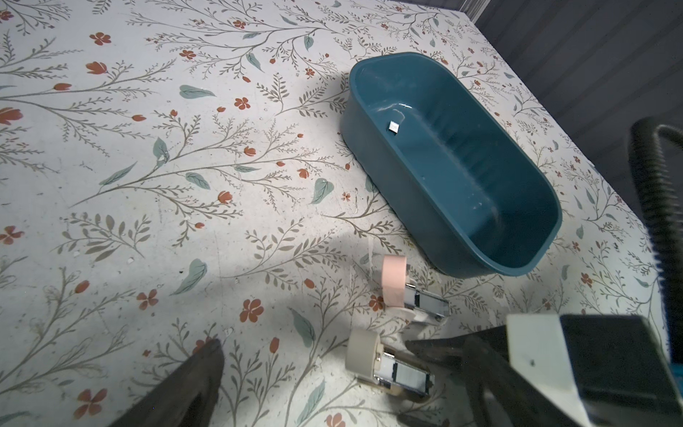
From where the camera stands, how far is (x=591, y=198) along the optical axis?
1.365 ft

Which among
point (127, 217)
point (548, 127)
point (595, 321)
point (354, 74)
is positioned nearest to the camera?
point (595, 321)

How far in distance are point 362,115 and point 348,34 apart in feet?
0.806

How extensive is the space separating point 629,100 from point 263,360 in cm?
72.9

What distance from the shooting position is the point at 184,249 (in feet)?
0.615

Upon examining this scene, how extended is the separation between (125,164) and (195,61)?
0.138 metres

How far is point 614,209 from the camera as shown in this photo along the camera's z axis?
425 mm

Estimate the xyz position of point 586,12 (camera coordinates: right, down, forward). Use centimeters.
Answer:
(48.6, -37.4, 47.7)

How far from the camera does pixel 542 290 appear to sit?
0.290 meters

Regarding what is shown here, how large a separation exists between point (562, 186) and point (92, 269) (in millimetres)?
592

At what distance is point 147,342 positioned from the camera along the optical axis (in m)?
0.158

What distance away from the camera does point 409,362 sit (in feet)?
0.637

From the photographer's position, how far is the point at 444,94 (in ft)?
1.036

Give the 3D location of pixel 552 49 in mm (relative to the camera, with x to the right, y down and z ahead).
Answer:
(468, -339, 533)

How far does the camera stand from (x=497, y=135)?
289 mm

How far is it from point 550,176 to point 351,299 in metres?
0.412

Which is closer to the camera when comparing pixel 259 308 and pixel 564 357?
pixel 564 357

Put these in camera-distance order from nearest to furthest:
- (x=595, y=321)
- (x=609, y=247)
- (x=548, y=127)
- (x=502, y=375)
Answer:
(x=502, y=375) < (x=595, y=321) < (x=609, y=247) < (x=548, y=127)

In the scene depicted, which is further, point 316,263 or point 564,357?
point 316,263

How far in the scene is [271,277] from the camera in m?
0.199

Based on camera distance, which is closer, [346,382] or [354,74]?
[346,382]

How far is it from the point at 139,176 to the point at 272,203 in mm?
106

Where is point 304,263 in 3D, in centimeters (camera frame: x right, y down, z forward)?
(-3.2, 4.1, 21.3)
